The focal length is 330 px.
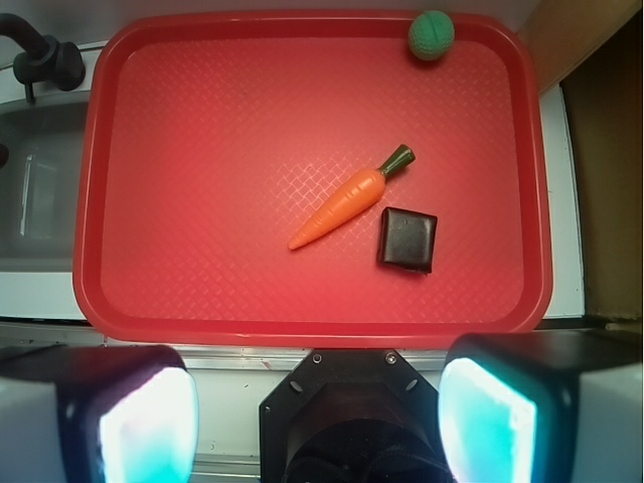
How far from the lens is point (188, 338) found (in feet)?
0.918

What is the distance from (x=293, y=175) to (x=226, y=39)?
0.508ft

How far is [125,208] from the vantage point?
0.996ft

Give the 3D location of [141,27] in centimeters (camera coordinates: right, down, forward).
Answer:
(-16.1, -21.4, 30.6)

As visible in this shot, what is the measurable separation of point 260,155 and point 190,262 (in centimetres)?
11.6

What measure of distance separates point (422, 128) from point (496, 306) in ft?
0.576

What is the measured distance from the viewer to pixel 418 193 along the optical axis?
0.982ft

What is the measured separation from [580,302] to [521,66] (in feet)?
0.745

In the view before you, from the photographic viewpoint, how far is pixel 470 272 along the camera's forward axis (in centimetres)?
29.2

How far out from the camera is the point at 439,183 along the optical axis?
0.300m

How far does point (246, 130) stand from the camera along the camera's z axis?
1.011 ft

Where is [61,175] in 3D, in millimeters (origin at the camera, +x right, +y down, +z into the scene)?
(-247, -72, 321)

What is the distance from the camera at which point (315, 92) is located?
0.310 metres

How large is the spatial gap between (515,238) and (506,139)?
0.310 feet

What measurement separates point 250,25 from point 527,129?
0.278 metres

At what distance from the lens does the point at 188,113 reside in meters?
0.310

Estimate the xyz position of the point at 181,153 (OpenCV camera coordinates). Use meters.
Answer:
(-0.116, -0.087, 0.307)

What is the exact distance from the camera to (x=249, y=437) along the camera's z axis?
0.945ft
